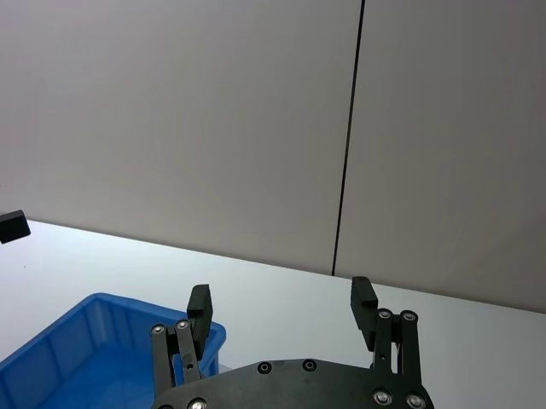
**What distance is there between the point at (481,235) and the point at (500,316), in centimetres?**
Estimated: 12.0 cm.

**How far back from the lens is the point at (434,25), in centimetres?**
Its depth is about 40.4 cm.

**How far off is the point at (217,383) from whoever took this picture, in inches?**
About 3.9 in.

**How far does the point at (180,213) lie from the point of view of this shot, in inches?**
Its depth is about 24.7 in.

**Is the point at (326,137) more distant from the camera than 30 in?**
No

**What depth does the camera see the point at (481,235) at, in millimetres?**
I'd say 473 mm.

